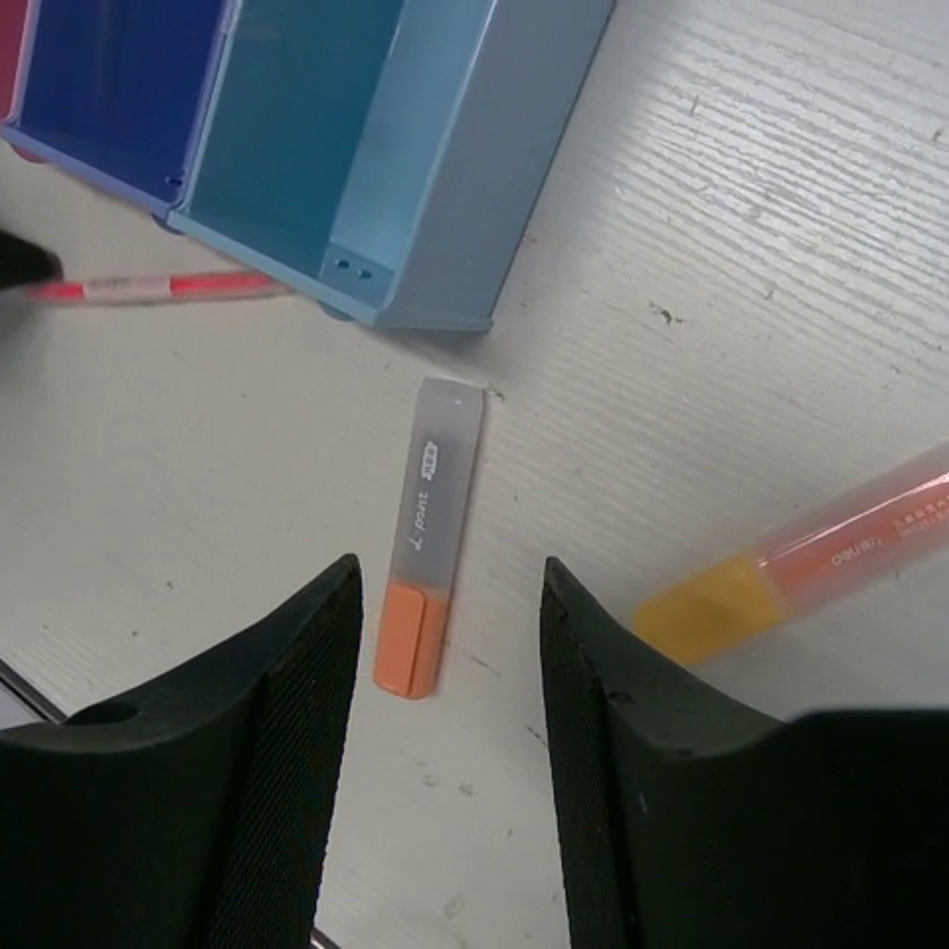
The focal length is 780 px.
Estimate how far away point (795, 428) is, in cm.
22.9
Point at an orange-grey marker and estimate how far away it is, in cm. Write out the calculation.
Position in the image: (449, 406)
Opposite edges: (402, 695), (454, 383)
Size in pixels = √((454 − 402)² + (695 − 383)²) = 316 px
Real size ≈ 11.4 cm
Distance from the camera = focal length × real size / size in pixels = 780 × 11.4 / 316 = 28.1 cm
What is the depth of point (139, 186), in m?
0.226
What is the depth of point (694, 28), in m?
0.224
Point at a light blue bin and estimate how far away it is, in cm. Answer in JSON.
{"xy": [384, 133], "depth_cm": 26.4}
